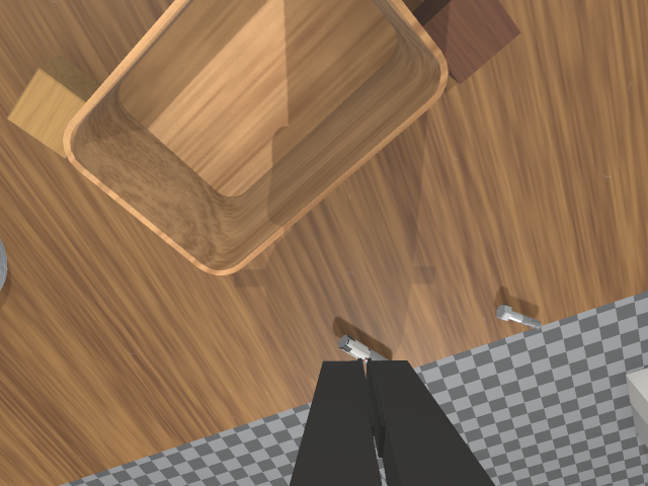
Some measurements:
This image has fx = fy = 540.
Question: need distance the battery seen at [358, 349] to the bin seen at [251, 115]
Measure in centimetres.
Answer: 17.1 cm.

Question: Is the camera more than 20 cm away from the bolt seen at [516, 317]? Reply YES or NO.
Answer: YES.

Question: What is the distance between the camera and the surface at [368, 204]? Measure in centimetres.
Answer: 32.5 cm.

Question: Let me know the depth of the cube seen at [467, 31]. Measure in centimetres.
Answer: 25.1 cm.

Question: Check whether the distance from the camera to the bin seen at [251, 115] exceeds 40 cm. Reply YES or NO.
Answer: NO.

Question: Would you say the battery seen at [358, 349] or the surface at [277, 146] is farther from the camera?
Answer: The battery seen at [358, 349].

